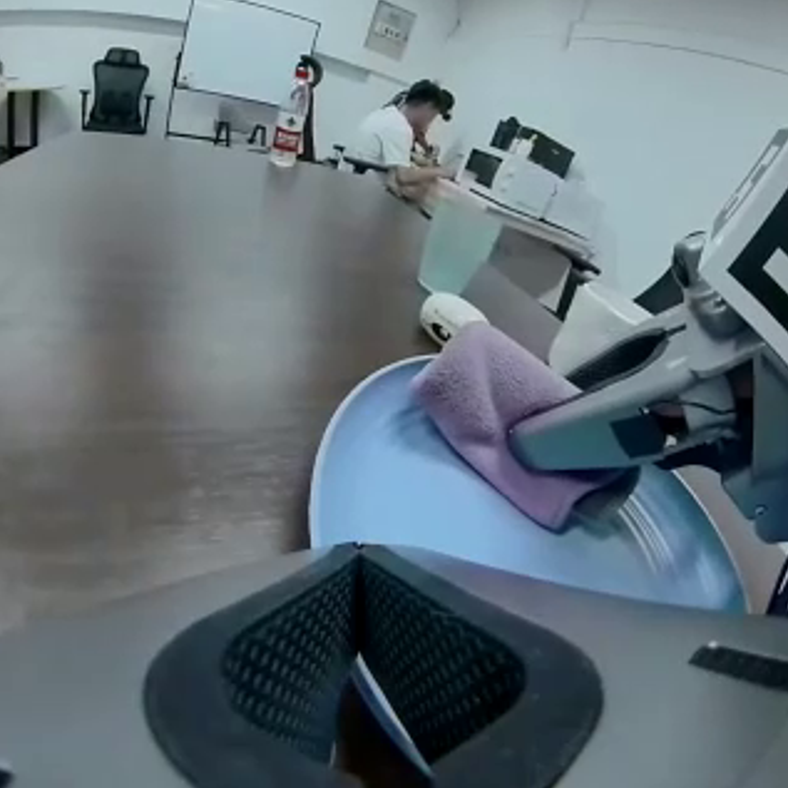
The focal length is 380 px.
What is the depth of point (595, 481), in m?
0.164
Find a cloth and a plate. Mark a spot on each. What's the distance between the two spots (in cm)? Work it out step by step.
Cloth: pixel (488, 403), depth ≈ 18.9 cm
Plate: pixel (426, 498), depth ≈ 18.0 cm
Offset across the image ≈ 5.7 cm
Depth offset = 18.9 − 18.0 = 0.9 cm
Straight-line distance = √(offset across the image² + depth offset²) = √(5.7² + 0.9²) = 5.8 cm
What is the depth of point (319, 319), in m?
0.303
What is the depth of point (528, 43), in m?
2.545
